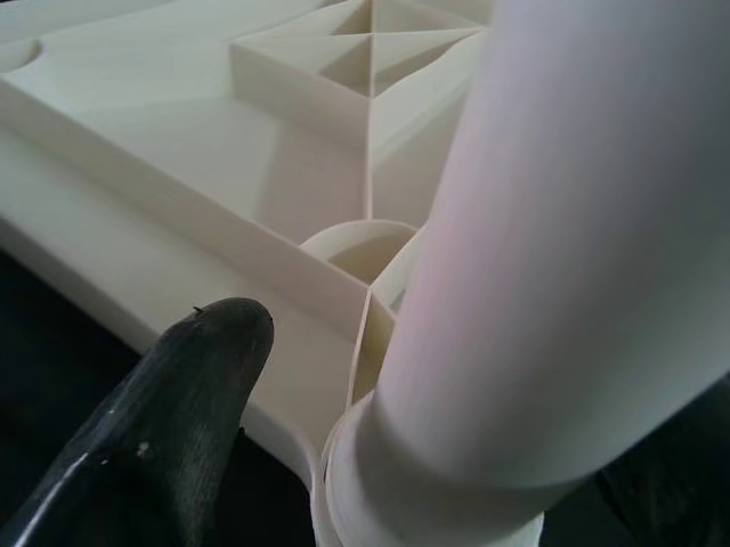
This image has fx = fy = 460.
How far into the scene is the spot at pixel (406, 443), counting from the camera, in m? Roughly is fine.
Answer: 0.07 m.
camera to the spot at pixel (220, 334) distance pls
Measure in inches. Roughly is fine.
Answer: 3 in.
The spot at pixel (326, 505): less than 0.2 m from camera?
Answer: Yes.
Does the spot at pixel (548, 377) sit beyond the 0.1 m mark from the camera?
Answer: No.
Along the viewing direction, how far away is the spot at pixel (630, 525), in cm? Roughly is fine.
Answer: 7 cm.
